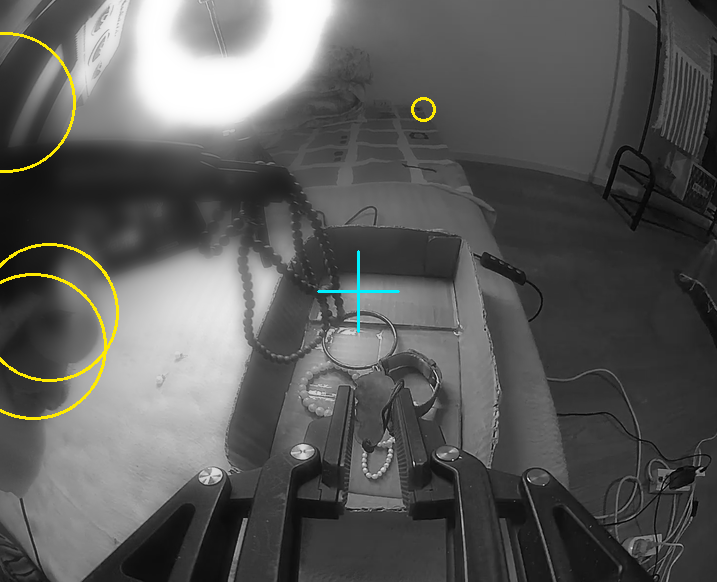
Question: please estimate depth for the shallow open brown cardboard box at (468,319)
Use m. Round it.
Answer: 0.26

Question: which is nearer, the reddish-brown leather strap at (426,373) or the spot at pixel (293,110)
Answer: reddish-brown leather strap at (426,373)

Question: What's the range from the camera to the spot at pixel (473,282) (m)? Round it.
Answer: 0.26

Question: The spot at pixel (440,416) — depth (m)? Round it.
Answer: 0.23

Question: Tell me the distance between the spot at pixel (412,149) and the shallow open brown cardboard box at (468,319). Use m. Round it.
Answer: 0.65

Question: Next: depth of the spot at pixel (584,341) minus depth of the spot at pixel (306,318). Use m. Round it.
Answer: 0.33

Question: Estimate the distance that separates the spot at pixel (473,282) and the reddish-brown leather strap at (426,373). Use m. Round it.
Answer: 0.09

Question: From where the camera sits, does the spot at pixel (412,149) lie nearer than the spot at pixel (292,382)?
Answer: nope

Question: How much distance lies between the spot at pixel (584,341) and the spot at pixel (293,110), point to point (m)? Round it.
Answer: 1.23

